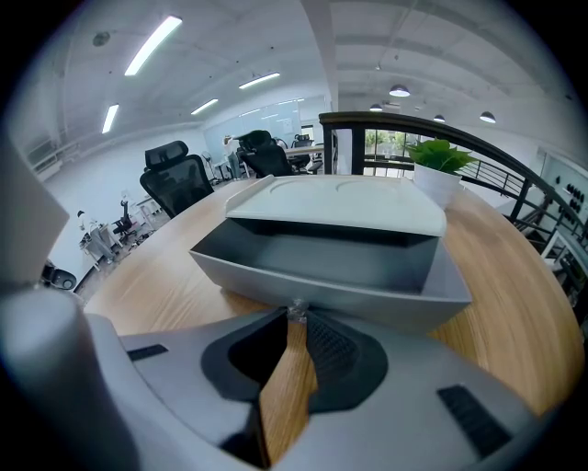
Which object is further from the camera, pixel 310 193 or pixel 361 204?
pixel 310 193

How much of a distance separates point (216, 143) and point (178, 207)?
555.5cm

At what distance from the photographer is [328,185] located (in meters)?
0.198

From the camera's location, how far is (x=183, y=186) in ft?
2.837

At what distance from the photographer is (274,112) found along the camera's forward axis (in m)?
3.682

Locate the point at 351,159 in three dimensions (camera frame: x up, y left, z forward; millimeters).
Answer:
(404, -286, 616)

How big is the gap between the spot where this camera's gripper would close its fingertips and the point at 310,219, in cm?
8.2

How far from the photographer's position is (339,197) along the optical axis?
0.164 metres

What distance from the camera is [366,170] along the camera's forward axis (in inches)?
24.45

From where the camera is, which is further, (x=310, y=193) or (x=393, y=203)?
(x=310, y=193)

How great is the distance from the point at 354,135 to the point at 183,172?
1204 mm

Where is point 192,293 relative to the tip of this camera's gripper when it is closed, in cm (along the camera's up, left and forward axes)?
(-2.2, 13.4, 5.1)

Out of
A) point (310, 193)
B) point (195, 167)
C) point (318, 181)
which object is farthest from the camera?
point (195, 167)

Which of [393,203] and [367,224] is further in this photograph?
[393,203]

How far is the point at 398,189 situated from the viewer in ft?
0.519

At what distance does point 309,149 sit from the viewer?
2.068 metres

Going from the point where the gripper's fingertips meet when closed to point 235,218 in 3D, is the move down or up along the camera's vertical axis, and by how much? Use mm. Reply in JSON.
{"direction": "up", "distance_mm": 80}

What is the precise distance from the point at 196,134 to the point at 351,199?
7.133 m

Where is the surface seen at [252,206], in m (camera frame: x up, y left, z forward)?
(0.043, 0.056, 0.173)

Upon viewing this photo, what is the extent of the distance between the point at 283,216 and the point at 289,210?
1.4cm

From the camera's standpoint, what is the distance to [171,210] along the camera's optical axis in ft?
2.614

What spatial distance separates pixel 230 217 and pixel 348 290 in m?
0.157

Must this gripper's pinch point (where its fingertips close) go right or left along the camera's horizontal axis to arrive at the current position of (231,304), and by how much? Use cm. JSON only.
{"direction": "left", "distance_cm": 6.7}

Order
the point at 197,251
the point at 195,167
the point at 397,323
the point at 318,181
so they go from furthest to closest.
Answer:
the point at 195,167
the point at 318,181
the point at 197,251
the point at 397,323

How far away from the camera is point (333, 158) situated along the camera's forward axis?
0.641 m

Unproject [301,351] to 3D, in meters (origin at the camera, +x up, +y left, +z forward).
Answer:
(-0.098, -0.006, 0.101)

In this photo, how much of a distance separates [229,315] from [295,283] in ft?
0.306
